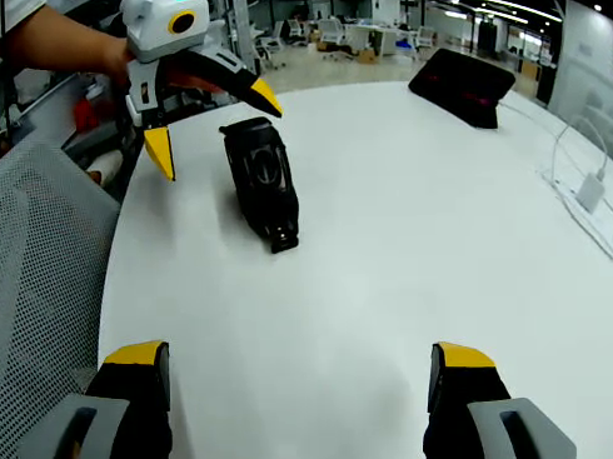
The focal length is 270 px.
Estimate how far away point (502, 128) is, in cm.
38.2
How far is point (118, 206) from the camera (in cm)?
29.6
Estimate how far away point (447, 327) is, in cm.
15.4
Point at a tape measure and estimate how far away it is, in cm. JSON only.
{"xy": [262, 181], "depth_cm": 19.6}
